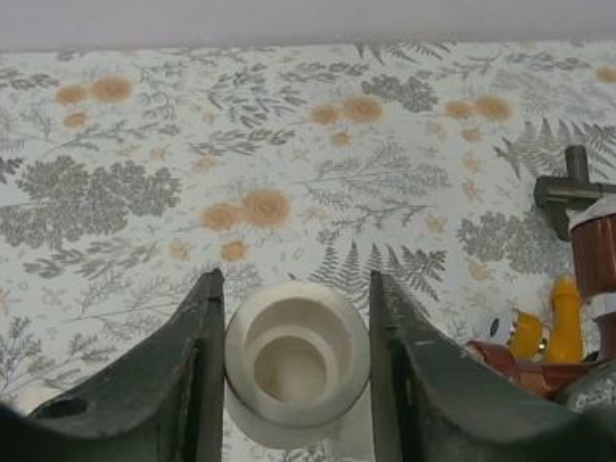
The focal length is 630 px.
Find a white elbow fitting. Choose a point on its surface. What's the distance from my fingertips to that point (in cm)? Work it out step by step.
Where the fingertips would meet: at (306, 294), depth: about 14.9 cm
White elbow fitting: at (296, 341), depth: about 14.3 cm
Ahead = object depth - fingertip depth = 14.3 - 14.9 = -0.6 cm
Right of the fingertips: about -0.2 cm
Down from the fingertips: about 1.0 cm
Distance = sqrt(ahead^2 + right^2 + down^2) = sqrt((-0.6)^2 + (-0.2)^2 + 1.0^2) = 1.2 cm
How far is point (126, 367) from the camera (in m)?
0.092
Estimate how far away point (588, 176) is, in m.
0.592
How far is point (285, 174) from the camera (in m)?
0.589
